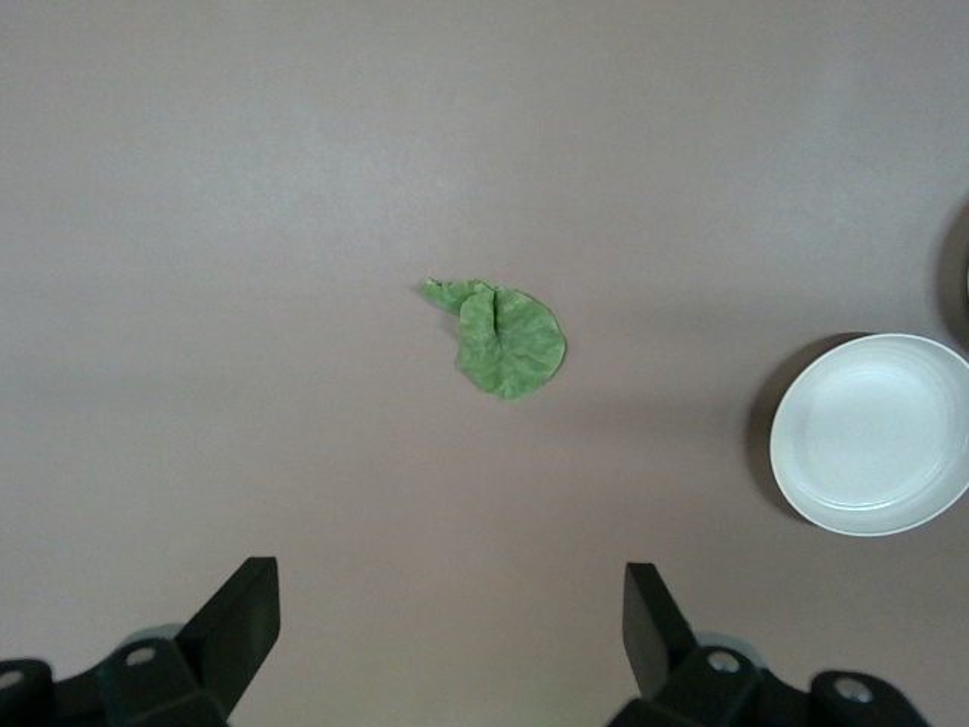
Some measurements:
Looking at the leaf at column 512, row 341, how wide is it?
A: 49 mm B: 88 mm

B

Work out how far the leaf at column 512, row 341 is from the camera's viewpoint.
A: 557 mm B: 980 mm

A

